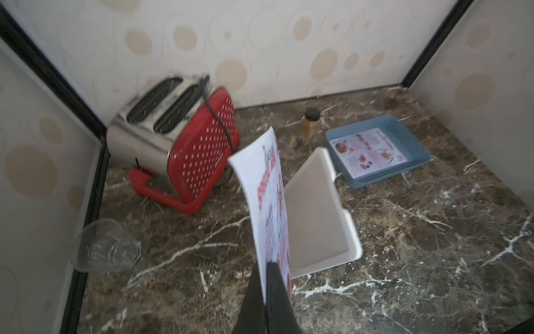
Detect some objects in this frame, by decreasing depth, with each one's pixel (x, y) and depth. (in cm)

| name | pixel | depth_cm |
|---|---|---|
| blue plastic tray | [416, 155] | 57.7 |
| small spice jar | [309, 124] | 52.3 |
| clear plastic cup | [104, 245] | 39.1 |
| red metal toaster | [178, 137] | 33.5 |
| white plastic tray | [323, 234] | 28.7 |

